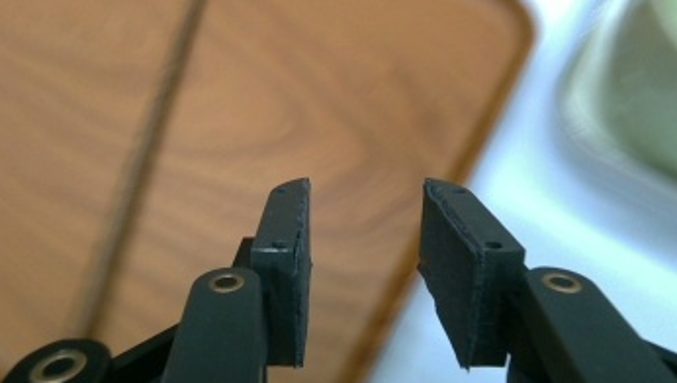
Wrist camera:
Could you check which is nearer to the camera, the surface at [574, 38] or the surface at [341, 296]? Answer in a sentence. That's the surface at [341, 296].
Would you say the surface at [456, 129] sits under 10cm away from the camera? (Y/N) N
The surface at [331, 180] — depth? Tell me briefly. Approximately 17.2cm.
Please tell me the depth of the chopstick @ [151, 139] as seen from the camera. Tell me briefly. 17.4cm, roughly.
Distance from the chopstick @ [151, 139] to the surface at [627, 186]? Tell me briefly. Around 20.2cm, point to point.
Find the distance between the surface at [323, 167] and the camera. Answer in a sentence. It's roughly 17.4cm from the lens.
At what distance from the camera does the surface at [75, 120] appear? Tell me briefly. Looks like 17.6cm.
